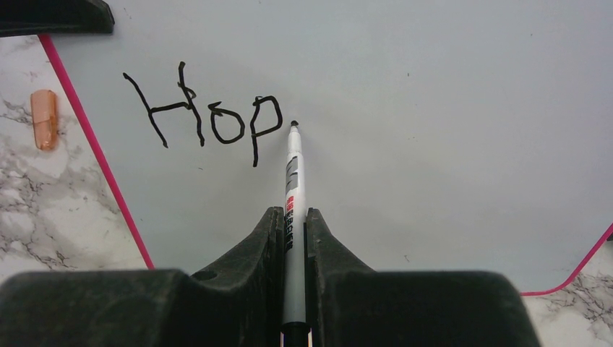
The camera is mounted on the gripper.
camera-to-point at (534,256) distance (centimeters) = 29.7
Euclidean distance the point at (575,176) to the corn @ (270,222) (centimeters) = Can't see any corn.
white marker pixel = (293,188)
